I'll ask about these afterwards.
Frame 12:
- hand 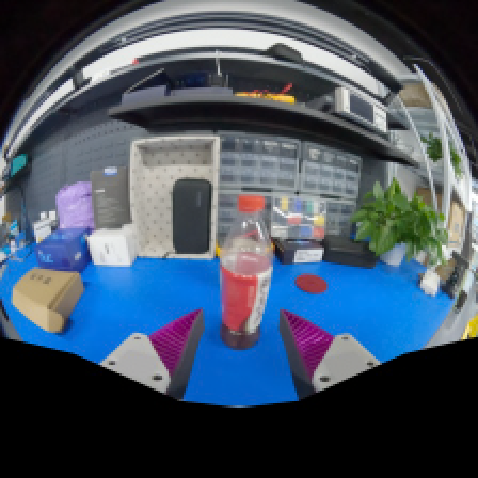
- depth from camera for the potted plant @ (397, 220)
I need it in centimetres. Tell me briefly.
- 39.6 centimeters or so.
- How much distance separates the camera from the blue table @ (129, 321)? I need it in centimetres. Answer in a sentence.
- It's 28.1 centimeters away.
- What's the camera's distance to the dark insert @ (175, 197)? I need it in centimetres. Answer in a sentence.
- The camera is 47.2 centimeters from the dark insert @ (175, 197).
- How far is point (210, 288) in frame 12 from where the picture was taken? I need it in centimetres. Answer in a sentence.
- That's 41.4 centimeters.
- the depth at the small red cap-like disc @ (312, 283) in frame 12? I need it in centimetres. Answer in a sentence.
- The camera is 45.1 centimeters from the small red cap-like disc @ (312, 283) in frame 12.
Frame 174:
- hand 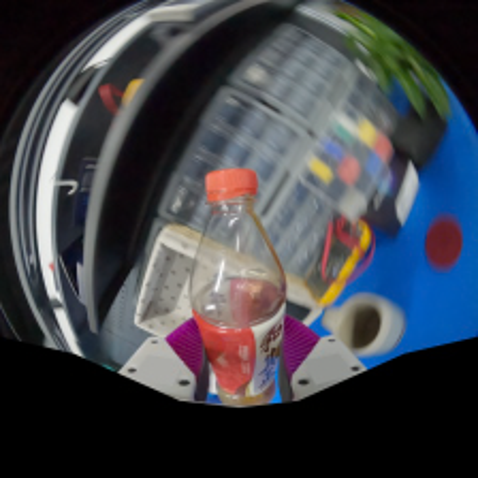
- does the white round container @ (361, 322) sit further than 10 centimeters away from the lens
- Yes
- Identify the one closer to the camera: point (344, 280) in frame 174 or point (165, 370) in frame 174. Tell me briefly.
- Point (165, 370) in frame 174, by the look of it.
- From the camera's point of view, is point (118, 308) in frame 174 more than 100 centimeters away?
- No
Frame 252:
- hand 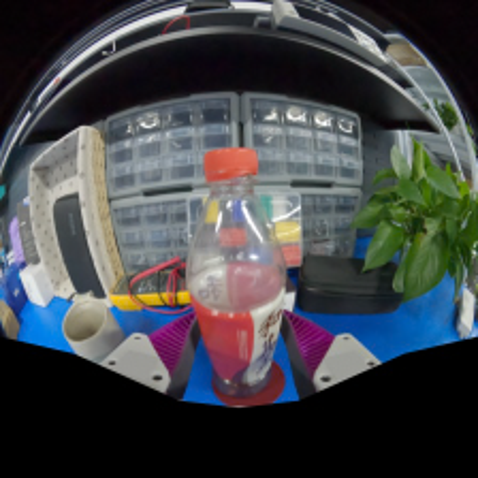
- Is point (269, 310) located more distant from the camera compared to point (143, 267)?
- No
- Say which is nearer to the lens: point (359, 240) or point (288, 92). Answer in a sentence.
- Point (288, 92) is nearer the lens.
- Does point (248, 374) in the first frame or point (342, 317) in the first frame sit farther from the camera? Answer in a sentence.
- Point (342, 317) in the first frame, it's more distant.
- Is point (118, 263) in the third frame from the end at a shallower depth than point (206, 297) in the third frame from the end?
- No
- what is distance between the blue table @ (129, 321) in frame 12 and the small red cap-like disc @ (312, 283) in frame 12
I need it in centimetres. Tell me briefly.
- Straight line: 43.6 centimeters.
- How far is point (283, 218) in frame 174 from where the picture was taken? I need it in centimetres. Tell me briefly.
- Close to 36.3 centimeters.
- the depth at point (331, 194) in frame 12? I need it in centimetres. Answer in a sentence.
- I'd say 61.9 centimeters.
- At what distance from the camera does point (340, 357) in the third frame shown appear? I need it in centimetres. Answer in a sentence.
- Its depth is about 6.9 centimeters.
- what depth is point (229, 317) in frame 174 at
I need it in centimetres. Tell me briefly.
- 9.0 centimeters from the camera.
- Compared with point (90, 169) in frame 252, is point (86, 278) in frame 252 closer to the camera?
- No
